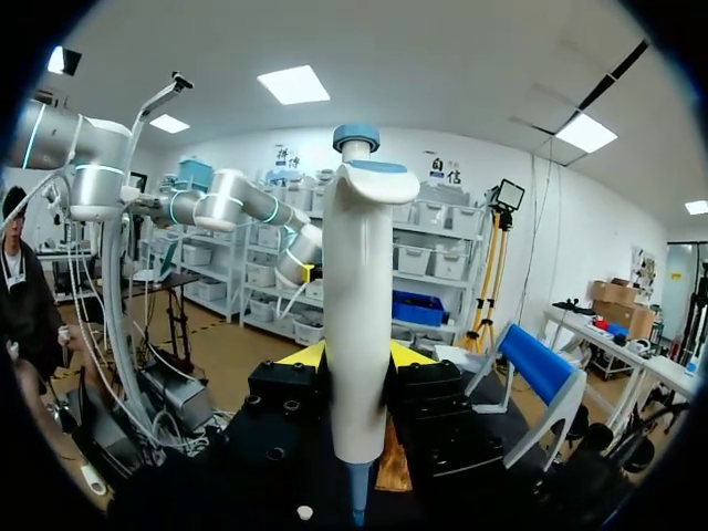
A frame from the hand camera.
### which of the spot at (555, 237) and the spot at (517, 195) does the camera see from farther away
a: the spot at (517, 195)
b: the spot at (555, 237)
b

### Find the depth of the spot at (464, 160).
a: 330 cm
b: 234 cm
b

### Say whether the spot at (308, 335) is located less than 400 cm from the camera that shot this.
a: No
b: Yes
b

